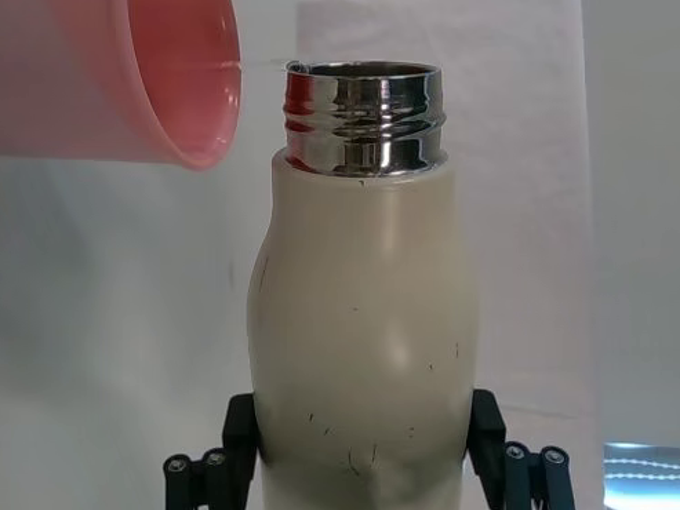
[request] Depth of the point at (555,59) from the viewer in metres? Digits only.
[reply] 0.567
[request] How far is the point at (640,343) from me, looking through this camera in metres? Digits only.
[reply] 0.715
[request] Between the point at (635,261) and the point at (301,217), which is at greater depth?
[reply] point at (635,261)
[request] which is nearer, the point at (589,279) or the point at (130,330)
[reply] point at (130,330)
[request] Report the point-to-point distance between the point at (589,279) and the point at (644,193). Answer in metres. Digits only.
[reply] 0.228
